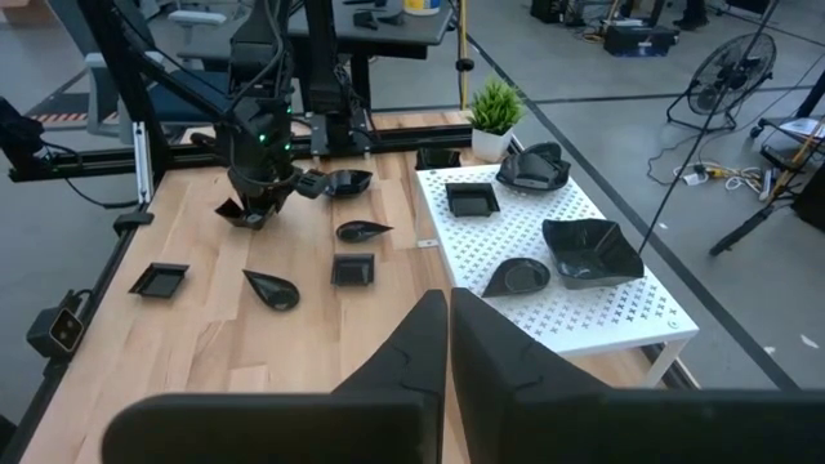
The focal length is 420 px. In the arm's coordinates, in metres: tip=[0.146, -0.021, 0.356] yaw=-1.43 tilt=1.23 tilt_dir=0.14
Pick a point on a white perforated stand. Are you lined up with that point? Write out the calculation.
White perforated stand: pixel (591, 321)
Where the gripper would land if lowered vertically: below the image
Gap right in the image ≈ 0.168 m
Gap up in the image ≈ 0.184 m
Image right, in the arm's axes = (cos(yaw), sin(yaw)) = (cos(-1.43), sin(-1.43)) = (0.140, -0.990)
Image up, in the arm's axes = (-sin(yaw), cos(yaw)) = (0.990, 0.140)
Move = gap right * image right + gap up * image up = 0.168 * (0.140, -0.990) + 0.184 * (0.990, 0.140) = (0.206, -0.141) m
New position = tip + move = (0.146, -0.021) + (0.206, -0.141) = (0.352, -0.162) m
Distance to move = sqrt(0.206^2 + (-0.141)^2) = 0.250 m
Lined up (within 0.02 m)? 0.250 >= 0.02, so no
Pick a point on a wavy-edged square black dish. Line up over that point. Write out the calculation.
Wavy-edged square black dish: pixel (597, 262)
Where the gripper would land if lowered vertically: below the image
Gap right in the image ≈ 0.186 m
Gap up in the image ≈ 0.240 m
Image right, in the arm's axes = (cos(yaw), sin(yaw)) = (cos(-1.43), sin(-1.43)) = (0.140, -0.990)
Image up, in the arm's axes = (-sin(yaw), cos(yaw)) = (0.990, 0.140)
Move = gap right * image right + gap up * image up = 0.186 * (0.140, -0.990) + 0.240 * (0.990, 0.140) = (0.264, -0.151) m
New position = tip + move = (0.146, -0.021) + (0.264, -0.151) = (0.410, -0.172) m
Distance to move = sqrt(0.264^2 + (-0.151)^2) = 0.304 m
Lined up to begin with (within 0.02 m)? 0.304 >= 0.02, so no
